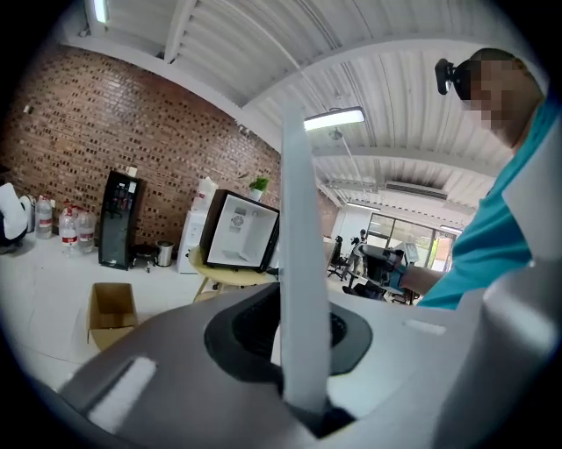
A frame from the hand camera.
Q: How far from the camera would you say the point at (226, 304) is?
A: 0.070 m
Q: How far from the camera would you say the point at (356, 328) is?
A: 0.049 m
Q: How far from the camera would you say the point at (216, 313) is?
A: 0.060 m
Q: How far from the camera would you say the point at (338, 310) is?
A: 0.063 m
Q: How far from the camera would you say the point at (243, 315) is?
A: 0.065 m
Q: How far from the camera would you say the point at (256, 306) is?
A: 0.074 m
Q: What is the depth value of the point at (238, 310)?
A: 0.065 m
